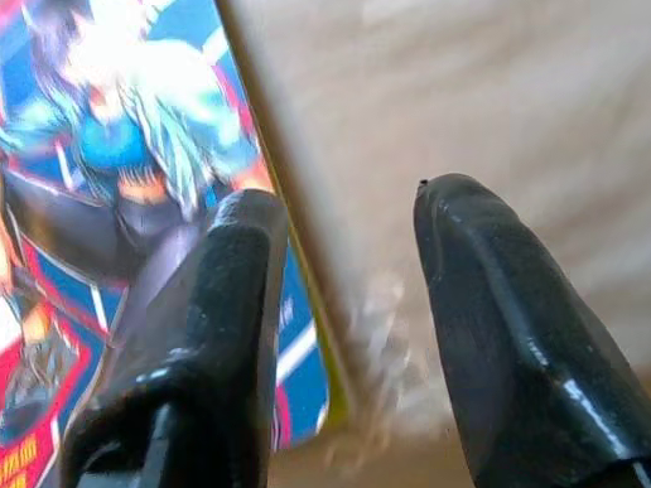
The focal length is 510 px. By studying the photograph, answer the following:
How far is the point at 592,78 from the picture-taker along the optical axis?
153 millimetres

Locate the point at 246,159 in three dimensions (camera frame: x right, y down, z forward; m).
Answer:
(-0.027, -0.029, 0.173)

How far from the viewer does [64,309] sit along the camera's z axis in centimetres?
18.0

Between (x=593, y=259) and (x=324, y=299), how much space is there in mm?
82

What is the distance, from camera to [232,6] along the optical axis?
0.191 meters

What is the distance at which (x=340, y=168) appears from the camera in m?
0.167

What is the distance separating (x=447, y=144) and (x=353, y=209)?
0.120ft

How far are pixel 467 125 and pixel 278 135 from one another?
0.210 ft

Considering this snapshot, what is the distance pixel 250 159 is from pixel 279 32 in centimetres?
5.1

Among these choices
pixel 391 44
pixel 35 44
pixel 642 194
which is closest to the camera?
pixel 642 194

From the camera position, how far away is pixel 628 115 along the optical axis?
0.148m

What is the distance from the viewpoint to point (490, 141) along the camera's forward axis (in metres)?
0.157

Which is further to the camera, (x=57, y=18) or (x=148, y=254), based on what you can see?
(x=57, y=18)

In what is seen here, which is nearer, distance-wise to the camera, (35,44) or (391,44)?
(391,44)

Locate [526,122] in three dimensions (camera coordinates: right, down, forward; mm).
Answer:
(63, -38, 155)

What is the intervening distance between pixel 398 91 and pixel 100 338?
5.18 inches

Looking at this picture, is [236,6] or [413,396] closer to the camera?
[413,396]

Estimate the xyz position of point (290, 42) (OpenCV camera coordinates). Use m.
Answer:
(-0.013, -0.073, 0.182)

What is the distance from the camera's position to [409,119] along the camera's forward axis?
0.165 meters

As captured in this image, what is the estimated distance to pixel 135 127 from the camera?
0.187m

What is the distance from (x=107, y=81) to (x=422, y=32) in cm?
11.9

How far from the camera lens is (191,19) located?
0.629 feet

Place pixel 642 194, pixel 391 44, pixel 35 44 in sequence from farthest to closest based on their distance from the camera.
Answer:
pixel 35 44 → pixel 391 44 → pixel 642 194
